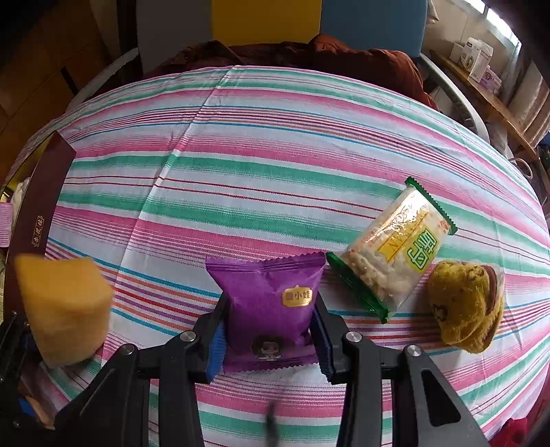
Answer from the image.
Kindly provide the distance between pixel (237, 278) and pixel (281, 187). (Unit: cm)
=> Around 8.1 cm.
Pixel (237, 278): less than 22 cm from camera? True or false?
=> True.
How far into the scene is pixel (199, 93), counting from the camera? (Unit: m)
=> That's 0.199 m.
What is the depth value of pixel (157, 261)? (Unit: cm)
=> Estimated at 12.8 cm.
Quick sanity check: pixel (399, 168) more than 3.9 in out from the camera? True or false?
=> True.
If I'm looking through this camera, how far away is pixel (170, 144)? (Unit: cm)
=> About 16.6 cm from the camera.
